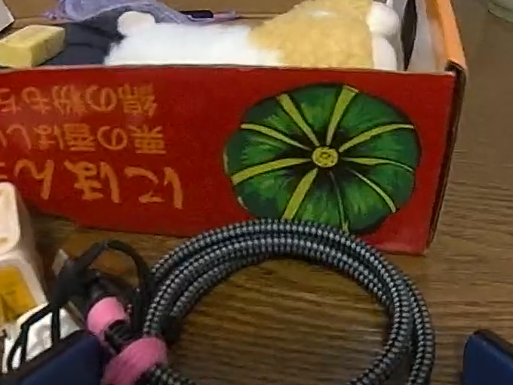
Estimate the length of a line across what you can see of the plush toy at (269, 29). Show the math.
True size ≈ 12.2 cm
Edge pixels: (117, 27), (398, 32)
Apparent size = √((398 − 117)² + (32 − 27)²) = 281 px
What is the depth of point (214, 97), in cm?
15.9
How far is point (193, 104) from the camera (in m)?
0.162
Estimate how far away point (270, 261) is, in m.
0.193
